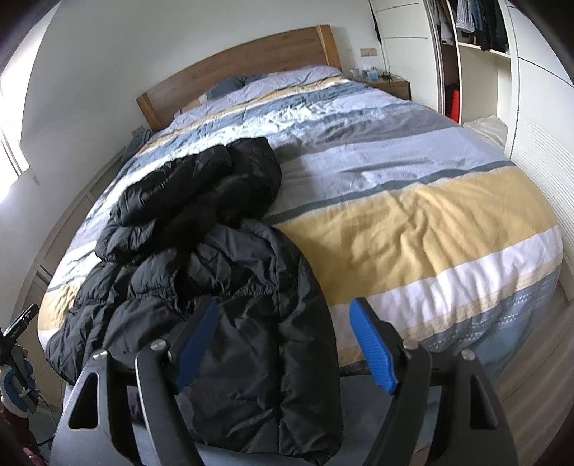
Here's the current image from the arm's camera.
### Is there a nightstand in view? (Y/N)
Y.

### Of point column 270, row 116 and point column 283, row 280, which sits deeper in the scene?
Point column 270, row 116.

### Of point column 263, row 65 and the bed near column 413, row 201, is the latter farther from the camera? (Y/N)
If it isn't there, say missing.
N.

### Any idea how far point column 255, row 62 is from point column 139, row 236?
184.8 cm.

